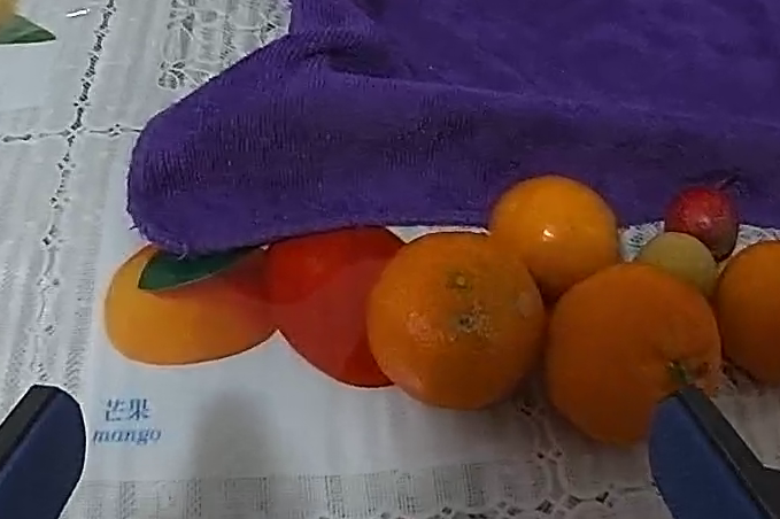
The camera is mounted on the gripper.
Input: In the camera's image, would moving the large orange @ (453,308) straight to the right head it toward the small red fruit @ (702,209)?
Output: Yes.
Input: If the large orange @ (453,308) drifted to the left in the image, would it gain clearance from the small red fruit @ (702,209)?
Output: Yes.
